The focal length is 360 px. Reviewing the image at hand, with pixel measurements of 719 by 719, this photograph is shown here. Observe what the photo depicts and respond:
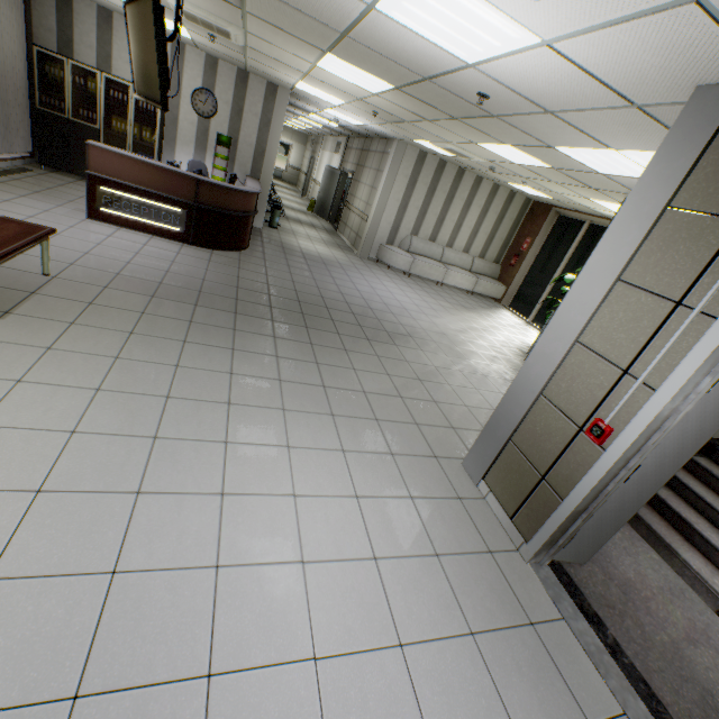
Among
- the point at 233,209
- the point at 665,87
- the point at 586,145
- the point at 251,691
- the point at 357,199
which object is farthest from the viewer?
the point at 357,199

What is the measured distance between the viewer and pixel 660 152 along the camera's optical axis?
2.38 metres

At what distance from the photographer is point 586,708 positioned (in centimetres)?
205

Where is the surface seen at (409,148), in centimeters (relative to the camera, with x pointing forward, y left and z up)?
(991, -138, 581)

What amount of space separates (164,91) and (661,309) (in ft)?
14.6

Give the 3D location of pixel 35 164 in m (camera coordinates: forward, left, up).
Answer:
(7.95, 7.16, 4.31)

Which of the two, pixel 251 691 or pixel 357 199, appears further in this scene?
pixel 357 199

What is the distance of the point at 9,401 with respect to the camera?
2.52 m

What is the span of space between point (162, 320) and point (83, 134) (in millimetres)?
6671

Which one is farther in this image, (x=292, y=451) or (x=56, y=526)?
(x=292, y=451)

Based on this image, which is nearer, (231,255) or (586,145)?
(586,145)

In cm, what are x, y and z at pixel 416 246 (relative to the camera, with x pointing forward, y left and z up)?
(1117, -176, 351)

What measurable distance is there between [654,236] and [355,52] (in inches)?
147

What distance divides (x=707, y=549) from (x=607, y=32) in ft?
14.1

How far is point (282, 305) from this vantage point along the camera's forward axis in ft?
18.7

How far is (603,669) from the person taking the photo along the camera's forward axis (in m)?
2.28

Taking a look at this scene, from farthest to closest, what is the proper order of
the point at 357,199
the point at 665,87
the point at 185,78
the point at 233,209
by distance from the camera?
the point at 357,199, the point at 185,78, the point at 233,209, the point at 665,87

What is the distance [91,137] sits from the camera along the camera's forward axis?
7707 mm

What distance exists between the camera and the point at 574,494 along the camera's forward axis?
8.37 feet

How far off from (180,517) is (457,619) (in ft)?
6.02

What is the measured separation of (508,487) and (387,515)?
113cm

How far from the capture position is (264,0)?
11.8 ft

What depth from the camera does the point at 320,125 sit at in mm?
14031
